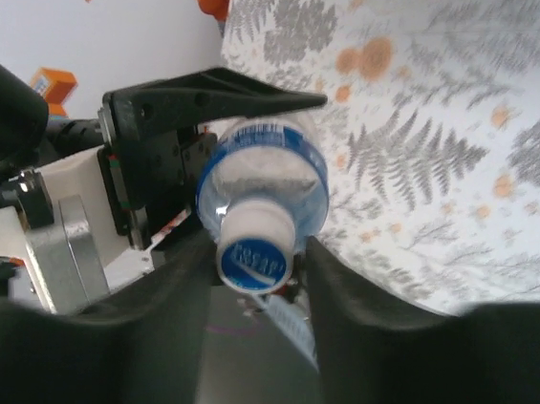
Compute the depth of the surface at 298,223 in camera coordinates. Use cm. About 16.0 centimetres
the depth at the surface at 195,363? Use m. About 0.103 metres
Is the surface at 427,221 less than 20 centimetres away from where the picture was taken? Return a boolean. False
